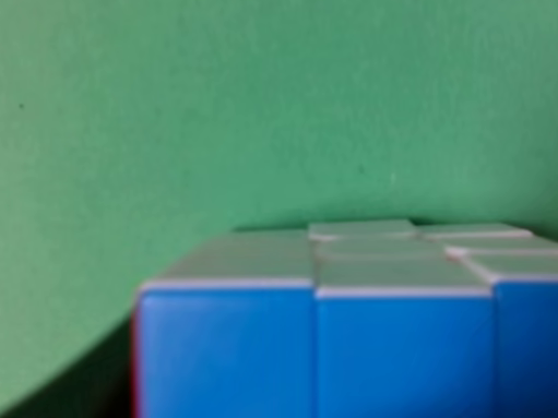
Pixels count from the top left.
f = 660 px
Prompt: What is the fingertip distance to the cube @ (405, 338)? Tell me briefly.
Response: I estimate 2.1in.

